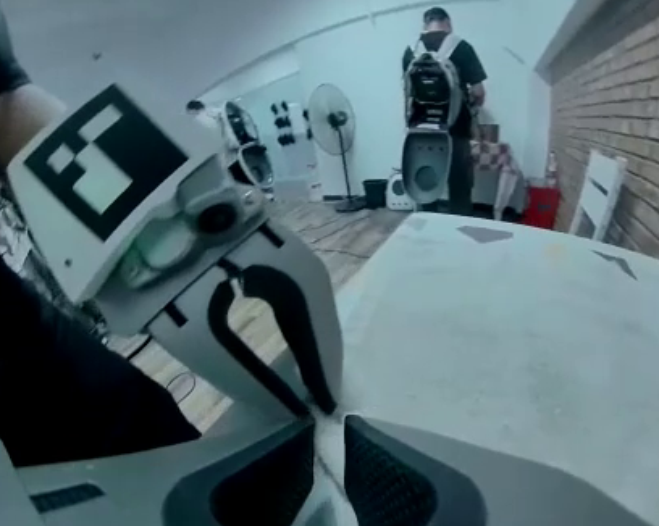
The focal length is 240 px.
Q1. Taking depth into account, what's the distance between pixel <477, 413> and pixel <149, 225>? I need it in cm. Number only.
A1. 20.0

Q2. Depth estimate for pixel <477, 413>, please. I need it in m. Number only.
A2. 0.113

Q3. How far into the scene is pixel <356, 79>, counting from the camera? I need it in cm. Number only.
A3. 246.0

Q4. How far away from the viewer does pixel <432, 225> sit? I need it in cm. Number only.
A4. 36.2

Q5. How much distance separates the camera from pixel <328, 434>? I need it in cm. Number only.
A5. 12.1

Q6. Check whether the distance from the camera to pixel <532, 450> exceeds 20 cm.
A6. no

